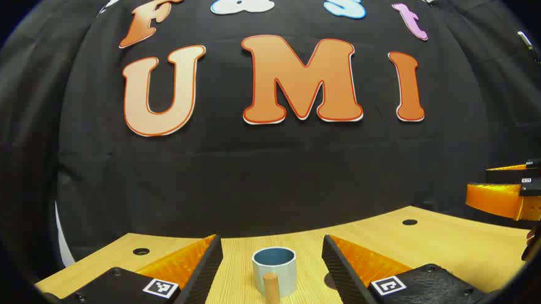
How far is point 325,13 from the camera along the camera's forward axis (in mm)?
567

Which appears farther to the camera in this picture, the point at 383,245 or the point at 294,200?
the point at 294,200

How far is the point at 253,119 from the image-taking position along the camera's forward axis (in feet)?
1.844

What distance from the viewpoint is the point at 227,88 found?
557mm

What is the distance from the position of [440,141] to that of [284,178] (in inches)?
27.55

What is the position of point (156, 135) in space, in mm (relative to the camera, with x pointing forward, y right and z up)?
(548, -358, 59)

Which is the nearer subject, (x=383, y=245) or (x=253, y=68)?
(x=383, y=245)

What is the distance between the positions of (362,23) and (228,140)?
0.747m

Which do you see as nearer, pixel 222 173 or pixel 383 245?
pixel 383 245

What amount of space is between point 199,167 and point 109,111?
17.21 inches

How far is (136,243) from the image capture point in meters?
0.481

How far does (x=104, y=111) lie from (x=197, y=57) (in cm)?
42.2

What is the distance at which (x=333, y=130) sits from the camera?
0.583 m

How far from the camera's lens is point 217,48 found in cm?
55.1

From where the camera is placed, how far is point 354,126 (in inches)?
23.19

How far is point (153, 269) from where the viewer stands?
0.073 meters

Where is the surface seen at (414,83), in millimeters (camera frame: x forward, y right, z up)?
(597, 583, 309)

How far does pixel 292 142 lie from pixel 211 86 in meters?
0.311

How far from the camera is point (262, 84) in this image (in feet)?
1.835

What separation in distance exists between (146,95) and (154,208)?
430mm

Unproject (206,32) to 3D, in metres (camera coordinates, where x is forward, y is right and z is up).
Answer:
(0.545, -0.222, 0.471)
